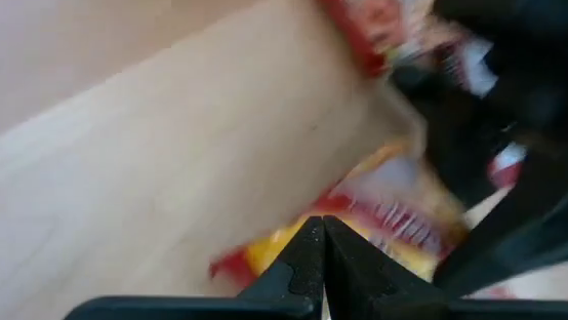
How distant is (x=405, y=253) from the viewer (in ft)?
0.451

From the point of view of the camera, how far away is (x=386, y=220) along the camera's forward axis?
5.49 inches

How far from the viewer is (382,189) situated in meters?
0.147

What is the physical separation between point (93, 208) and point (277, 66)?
11.5 centimetres

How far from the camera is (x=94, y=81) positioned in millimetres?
129

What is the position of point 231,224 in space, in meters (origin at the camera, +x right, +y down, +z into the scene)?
(-0.022, 0.027, 0.140)

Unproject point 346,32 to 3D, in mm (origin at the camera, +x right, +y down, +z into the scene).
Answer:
(40, -82, 216)

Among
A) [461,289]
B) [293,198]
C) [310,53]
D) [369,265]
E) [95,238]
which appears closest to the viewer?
[369,265]

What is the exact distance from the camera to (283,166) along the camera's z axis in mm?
164

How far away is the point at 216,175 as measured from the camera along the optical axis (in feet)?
0.470

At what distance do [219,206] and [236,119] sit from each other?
4.3 centimetres

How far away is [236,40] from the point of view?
0.174 m

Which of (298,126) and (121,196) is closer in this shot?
(121,196)

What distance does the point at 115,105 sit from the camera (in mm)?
130

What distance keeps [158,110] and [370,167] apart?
0.322 ft

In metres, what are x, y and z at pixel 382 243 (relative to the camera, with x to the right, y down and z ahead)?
(0.041, 0.035, 0.135)

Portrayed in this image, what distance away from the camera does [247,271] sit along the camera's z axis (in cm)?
13.0

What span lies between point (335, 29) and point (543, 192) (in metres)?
0.156

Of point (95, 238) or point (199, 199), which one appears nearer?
point (95, 238)

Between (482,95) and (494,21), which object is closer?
(494,21)

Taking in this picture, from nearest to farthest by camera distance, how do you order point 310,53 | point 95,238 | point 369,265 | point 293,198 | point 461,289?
point 369,265 < point 95,238 < point 461,289 < point 293,198 < point 310,53

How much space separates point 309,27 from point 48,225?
0.172m

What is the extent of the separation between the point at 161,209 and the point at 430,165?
0.132m
